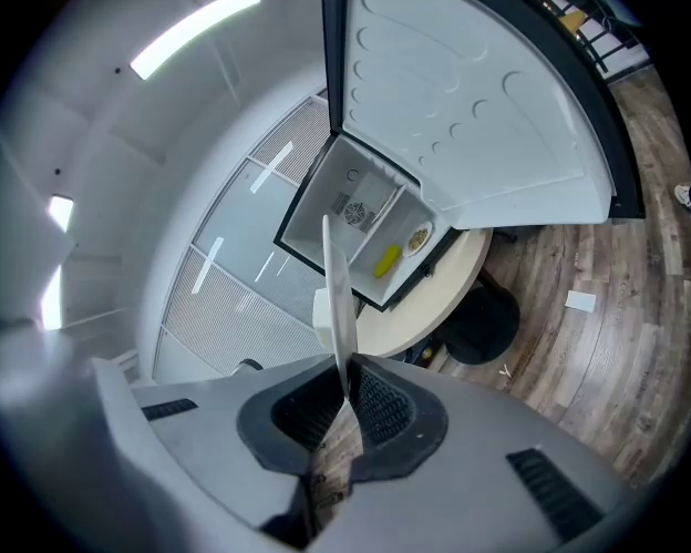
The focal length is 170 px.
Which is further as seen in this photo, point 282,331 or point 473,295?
point 282,331

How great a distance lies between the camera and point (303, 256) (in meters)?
0.54

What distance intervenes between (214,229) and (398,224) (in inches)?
72.08

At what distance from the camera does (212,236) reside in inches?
58.37

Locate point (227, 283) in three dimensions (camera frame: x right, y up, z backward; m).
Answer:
(-1.223, -0.072, -1.531)

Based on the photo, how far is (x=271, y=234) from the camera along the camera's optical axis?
1534 mm

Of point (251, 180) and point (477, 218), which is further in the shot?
point (251, 180)

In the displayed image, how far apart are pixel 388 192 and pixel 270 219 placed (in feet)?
4.30

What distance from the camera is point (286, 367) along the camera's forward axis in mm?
83

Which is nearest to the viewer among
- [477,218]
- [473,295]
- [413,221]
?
[477,218]

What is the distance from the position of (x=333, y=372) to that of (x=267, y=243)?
1675 mm

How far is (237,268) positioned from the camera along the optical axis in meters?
1.53

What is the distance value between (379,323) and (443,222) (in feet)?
1.40

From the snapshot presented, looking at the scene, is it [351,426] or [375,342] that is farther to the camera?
[351,426]

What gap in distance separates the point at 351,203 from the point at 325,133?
61.54 inches

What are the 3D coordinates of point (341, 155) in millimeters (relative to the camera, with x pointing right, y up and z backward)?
(-13, 396, -477)

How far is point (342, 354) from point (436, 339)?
1.32m

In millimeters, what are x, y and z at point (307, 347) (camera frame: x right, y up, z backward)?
(-396, -736, -1641)

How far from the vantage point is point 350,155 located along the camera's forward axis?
19.09 inches

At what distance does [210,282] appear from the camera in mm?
1517

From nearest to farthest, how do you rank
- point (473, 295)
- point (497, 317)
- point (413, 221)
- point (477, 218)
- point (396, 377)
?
point (396, 377), point (477, 218), point (413, 221), point (497, 317), point (473, 295)

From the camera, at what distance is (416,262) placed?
51.2 cm

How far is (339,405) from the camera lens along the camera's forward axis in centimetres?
9.8
